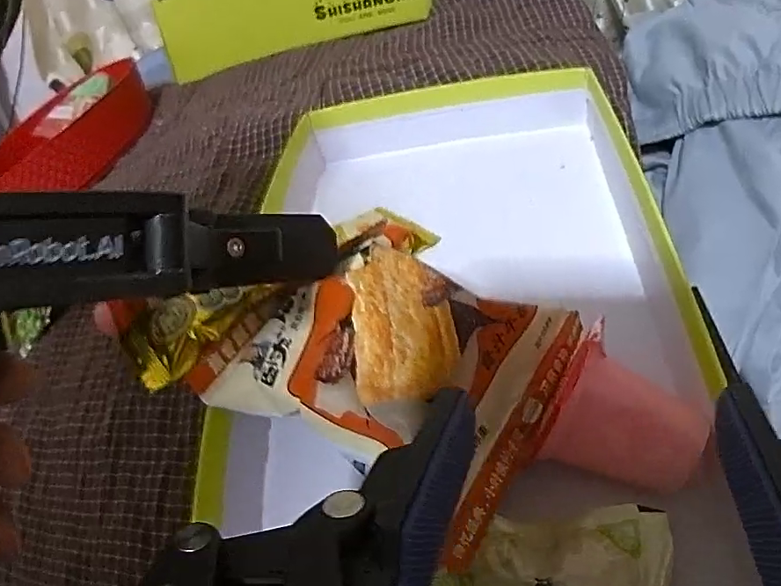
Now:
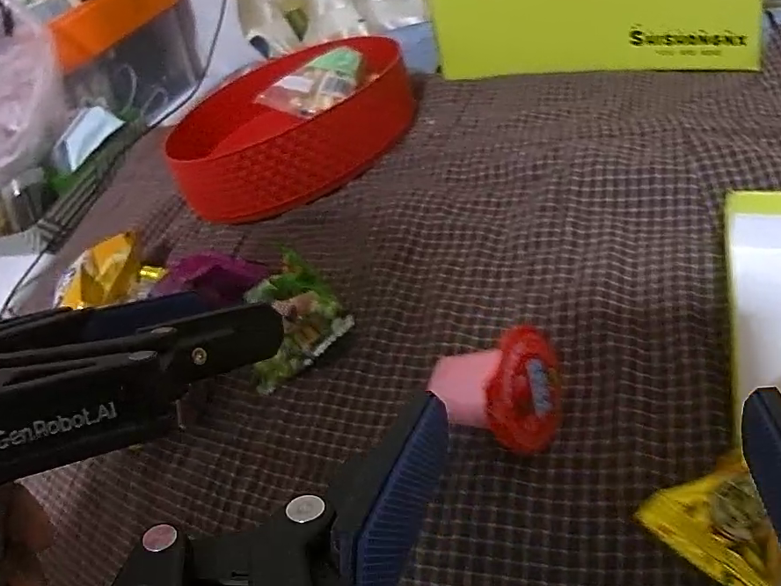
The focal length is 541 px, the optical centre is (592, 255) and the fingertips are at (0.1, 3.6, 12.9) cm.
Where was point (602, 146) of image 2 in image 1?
[259, 108]
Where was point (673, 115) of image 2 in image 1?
[326, 69]
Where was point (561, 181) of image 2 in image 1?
[222, 144]
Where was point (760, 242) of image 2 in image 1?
[349, 153]
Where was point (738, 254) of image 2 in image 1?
[319, 167]
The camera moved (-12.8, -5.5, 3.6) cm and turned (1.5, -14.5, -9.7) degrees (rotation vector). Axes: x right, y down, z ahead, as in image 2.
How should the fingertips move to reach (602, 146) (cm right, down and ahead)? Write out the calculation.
Match in image 1: (259, 108)
Lens distortion: too large to triangulate
Estimated depth ≈ 31.4 cm
Right of the camera = (x − centre x) × depth ÷ focal length = (602 − 592) × 31.4 ÷ 541 = 0.6 cm
Down from the camera = (y − centre y) × depth ÷ focal length = (146 − 255) × 31.4 ÷ 541 = -6.3 cm
Offset = (right, down, depth) − fingertips = (0.6, -6.3, 31.4) − (0.1, 3.6, 12.9) = (0.5, -9.9, 18.5) cm
Would the fingertips close on that exact spot? no
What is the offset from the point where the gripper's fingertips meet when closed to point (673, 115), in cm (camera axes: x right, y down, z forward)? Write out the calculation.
Match in image 1: (326, 69)
Lens distortion: too large to triangulate
Estimated depth ≈ 33.8 cm
Right of the camera ≈ 5.2 cm
Down from the camera ≈ -9.0 cm
Offset = (right, down, depth) − fingertips = (5.2, -9.0, 33.8) − (0.1, 3.6, 12.9) = (5.1, -12.6, 20.9) cm
Would the fingertips close on that exact spot? no
